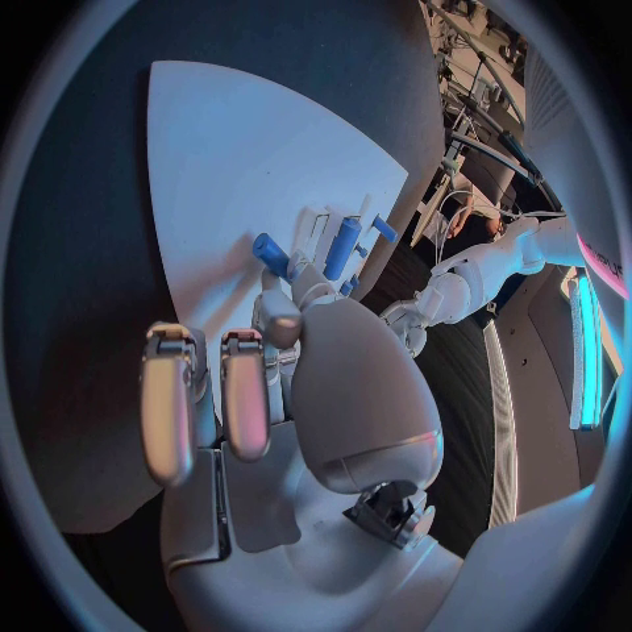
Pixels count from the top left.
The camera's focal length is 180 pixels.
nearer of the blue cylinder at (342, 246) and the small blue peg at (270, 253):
The small blue peg
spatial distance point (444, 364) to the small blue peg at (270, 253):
69.9 inches
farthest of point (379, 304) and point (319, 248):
Point (379, 304)
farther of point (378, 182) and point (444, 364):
Point (444, 364)
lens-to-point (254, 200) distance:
3.9 inches
